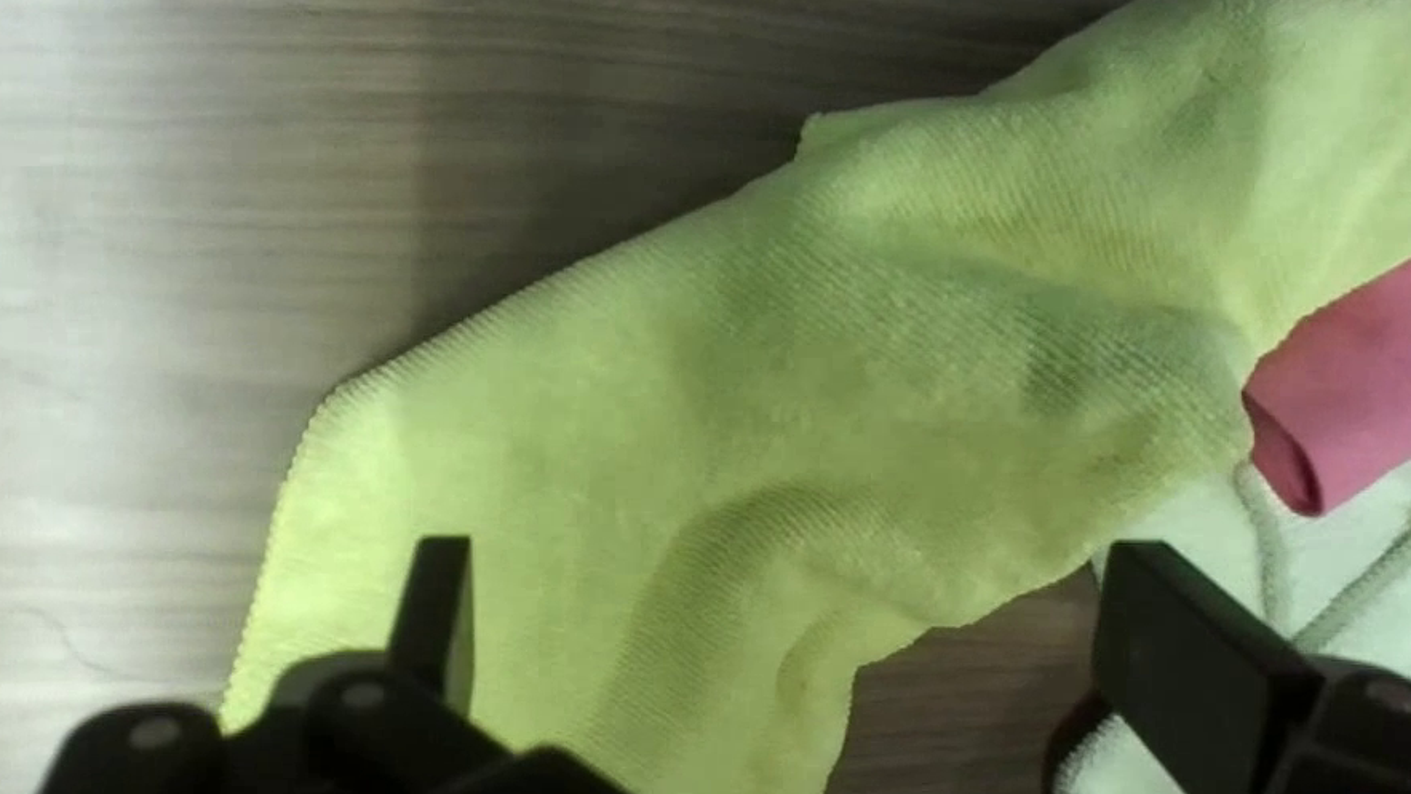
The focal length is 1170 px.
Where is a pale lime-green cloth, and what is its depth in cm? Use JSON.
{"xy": [823, 414], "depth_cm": 23.0}
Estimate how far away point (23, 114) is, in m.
0.229
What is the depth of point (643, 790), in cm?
27.4
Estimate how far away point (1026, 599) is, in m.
0.301
